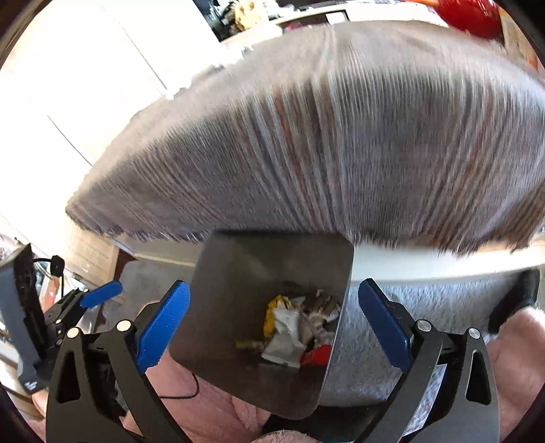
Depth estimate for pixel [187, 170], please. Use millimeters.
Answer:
164 mm
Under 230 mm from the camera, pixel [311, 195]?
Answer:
Yes
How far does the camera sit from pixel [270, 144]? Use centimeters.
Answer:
12.6 cm
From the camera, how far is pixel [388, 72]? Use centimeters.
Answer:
7.4 cm
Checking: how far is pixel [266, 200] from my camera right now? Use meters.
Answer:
0.186 m
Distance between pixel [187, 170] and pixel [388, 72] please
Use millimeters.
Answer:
163 mm
